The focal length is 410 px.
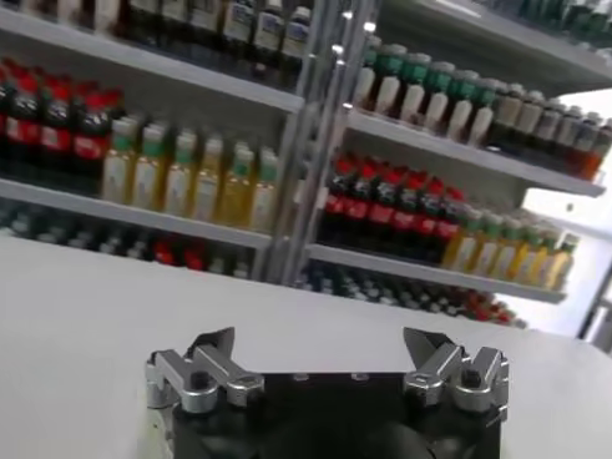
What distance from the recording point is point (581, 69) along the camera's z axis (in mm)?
1243

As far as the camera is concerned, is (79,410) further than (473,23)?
No

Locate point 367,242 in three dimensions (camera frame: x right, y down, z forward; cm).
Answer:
(17.0, 3.7, 116.0)

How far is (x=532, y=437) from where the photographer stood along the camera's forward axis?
42.9 cm

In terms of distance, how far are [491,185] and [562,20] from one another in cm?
58.7

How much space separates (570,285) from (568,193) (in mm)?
992

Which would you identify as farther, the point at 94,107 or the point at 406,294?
the point at 406,294

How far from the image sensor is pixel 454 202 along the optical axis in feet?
3.867

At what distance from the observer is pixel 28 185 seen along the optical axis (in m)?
0.921

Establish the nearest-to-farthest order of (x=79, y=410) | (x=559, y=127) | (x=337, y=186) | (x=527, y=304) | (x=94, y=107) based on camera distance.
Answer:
(x=79, y=410)
(x=94, y=107)
(x=337, y=186)
(x=559, y=127)
(x=527, y=304)

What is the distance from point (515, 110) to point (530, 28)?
239mm

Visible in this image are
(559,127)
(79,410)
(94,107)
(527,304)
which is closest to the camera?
(79,410)

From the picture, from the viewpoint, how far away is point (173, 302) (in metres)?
0.481

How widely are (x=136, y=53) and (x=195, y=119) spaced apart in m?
0.379

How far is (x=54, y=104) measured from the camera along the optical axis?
910mm

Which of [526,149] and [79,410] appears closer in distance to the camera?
[79,410]

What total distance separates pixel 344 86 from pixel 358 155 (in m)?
0.526

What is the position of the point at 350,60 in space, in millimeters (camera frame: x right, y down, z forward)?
(96, -363, 893)

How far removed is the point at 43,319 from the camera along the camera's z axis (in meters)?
0.384

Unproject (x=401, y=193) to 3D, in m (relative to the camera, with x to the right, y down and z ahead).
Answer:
(0.265, -0.098, 1.149)

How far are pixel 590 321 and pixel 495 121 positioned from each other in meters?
0.667

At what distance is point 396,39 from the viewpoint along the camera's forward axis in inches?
53.10

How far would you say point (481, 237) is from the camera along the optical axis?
1224mm
